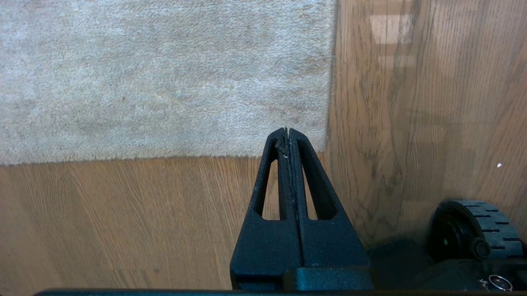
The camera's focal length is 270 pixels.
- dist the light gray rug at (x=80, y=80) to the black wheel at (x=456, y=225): 26.5 inches.
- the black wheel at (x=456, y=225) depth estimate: 17.5 inches.
